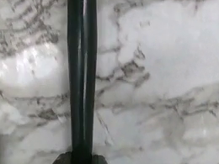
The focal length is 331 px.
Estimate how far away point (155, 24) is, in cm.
13.9
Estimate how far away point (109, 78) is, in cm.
14.4
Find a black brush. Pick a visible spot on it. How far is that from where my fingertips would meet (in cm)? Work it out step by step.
Where the fingertips would meet: at (82, 162), depth ≈ 14.9 cm
Black brush: at (82, 41), depth ≈ 12.6 cm
Ahead = object depth - fingertip depth = 12.6 - 14.9 = -2.3 cm
Right of the fingertips ≈ 0.1 cm
Down from the fingertips ≈ -4.9 cm
Straight-line distance = sqrt(ahead^2 + right^2 + down^2) = sqrt((-2.3)^2 + 0.1^2 + (-4.9)^2) = 5.4 cm
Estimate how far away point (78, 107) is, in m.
0.134
